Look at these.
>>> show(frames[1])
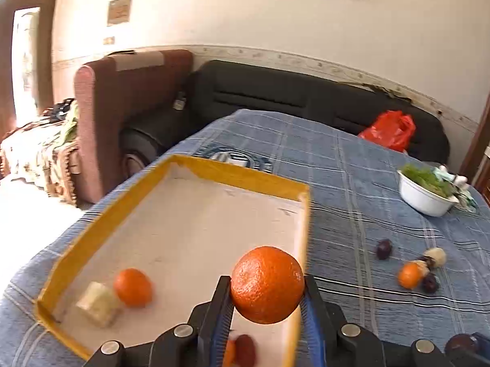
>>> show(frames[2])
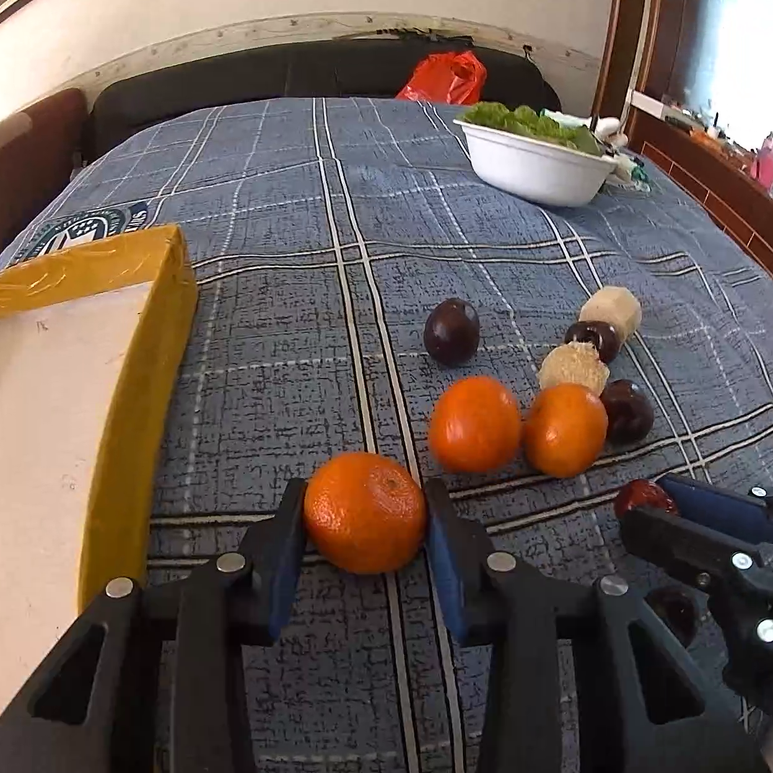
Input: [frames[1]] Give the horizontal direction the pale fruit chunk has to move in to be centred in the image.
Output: right
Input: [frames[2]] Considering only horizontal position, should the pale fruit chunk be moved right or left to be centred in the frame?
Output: left
